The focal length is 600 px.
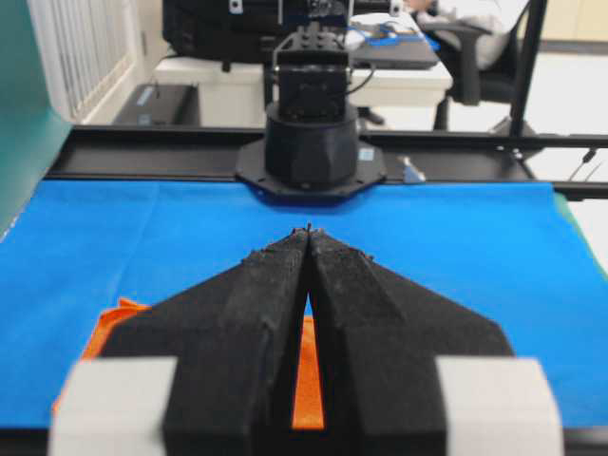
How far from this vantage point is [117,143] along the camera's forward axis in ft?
3.086

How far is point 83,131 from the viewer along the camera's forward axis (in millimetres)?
949

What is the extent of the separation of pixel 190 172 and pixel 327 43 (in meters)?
0.263

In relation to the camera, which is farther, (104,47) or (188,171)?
(104,47)

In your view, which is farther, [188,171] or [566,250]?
[188,171]

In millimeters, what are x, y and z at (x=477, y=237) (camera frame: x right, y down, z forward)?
(211, 15, 694)

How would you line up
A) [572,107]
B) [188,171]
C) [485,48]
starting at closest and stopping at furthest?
[188,171], [485,48], [572,107]

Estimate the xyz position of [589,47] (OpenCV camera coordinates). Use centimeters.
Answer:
(201.6, -120.1, 409.0)

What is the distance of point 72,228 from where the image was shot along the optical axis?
0.726 meters

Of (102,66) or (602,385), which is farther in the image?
(102,66)

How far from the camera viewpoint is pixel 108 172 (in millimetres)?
851

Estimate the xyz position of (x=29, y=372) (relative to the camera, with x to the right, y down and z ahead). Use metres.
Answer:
(-0.228, 0.128, 0.520)

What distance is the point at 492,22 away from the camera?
2012mm

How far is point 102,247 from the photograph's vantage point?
689 millimetres

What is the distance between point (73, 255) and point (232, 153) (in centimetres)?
30.9

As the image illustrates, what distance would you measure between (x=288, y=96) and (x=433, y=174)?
24.2cm

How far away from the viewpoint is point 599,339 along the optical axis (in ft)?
1.797

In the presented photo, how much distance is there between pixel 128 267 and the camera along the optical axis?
65.4cm

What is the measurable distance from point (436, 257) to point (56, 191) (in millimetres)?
502

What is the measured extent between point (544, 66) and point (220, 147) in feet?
10.983

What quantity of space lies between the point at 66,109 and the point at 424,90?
747 millimetres

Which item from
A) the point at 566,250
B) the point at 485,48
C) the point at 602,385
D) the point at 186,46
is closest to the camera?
the point at 602,385

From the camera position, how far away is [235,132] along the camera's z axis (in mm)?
933
